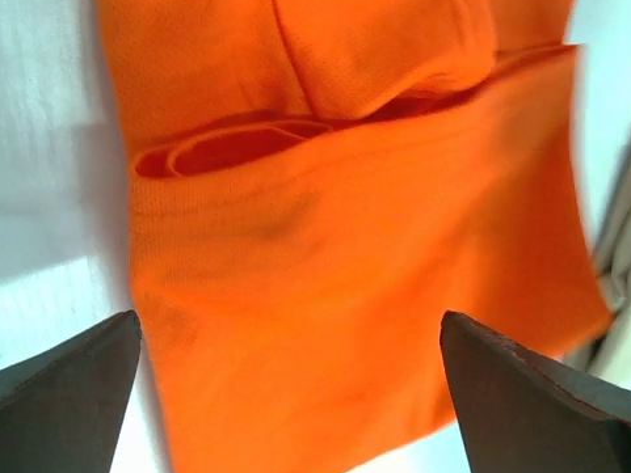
Question: I want to know how far the spot at column 16, row 83 is from the camera.
Answer: 13.2 cm

Question: If I drew a straight line from the spot at column 301, row 231 to the spot at column 196, row 170, how long would it be?
Answer: 4.5 cm

Question: Is the spot at column 28, row 304 nearer than 6 cm to the camera or not? Write 1 for yes and 0 for no.
Answer: 0

Question: Tell me the distance between the spot at column 337, row 22 and the spot at column 16, row 83.
Answer: 9.1 cm

Question: Depth of the spot at column 196, row 170 from the viewer?
Answer: 15.6 cm

Question: i need the depth for the spot at column 301, row 231
Answer: 18.2 cm

Question: Guess how far the spot at column 337, row 22 is from the lens.
Answer: 15.7 cm

Question: At what distance from the camera does the spot at column 95, row 156 appear?
Answer: 15.1 cm

